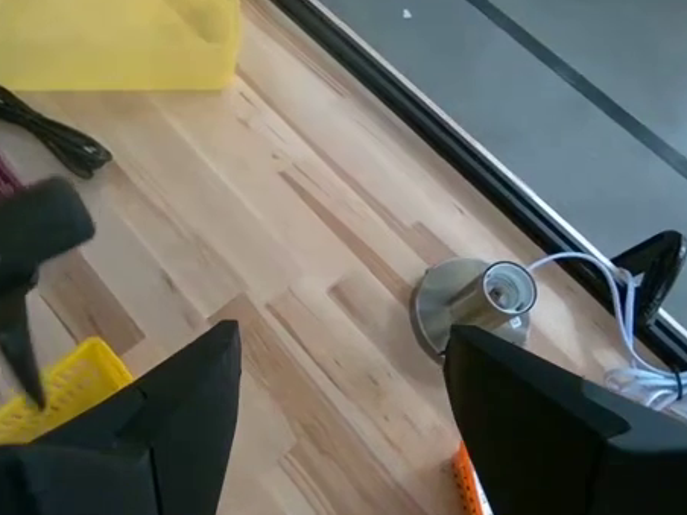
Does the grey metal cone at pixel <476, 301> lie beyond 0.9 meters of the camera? No.
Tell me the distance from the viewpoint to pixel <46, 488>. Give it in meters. 0.036 meters.
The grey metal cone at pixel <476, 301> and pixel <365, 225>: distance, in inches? 5.0 inches.
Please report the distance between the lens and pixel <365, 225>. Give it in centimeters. 46.0 centimeters.
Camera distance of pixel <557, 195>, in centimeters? 163.3 centimeters.
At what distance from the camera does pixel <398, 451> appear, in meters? 0.385 meters.
